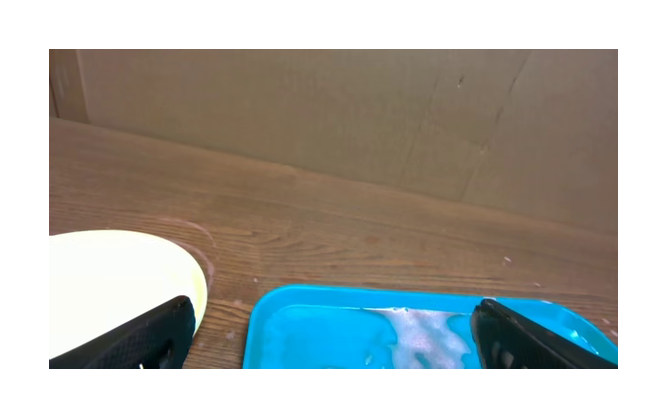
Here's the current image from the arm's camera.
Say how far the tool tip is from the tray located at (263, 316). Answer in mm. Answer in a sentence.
The tray located at (263, 316) is located 201 mm from the end effector's fingertips.
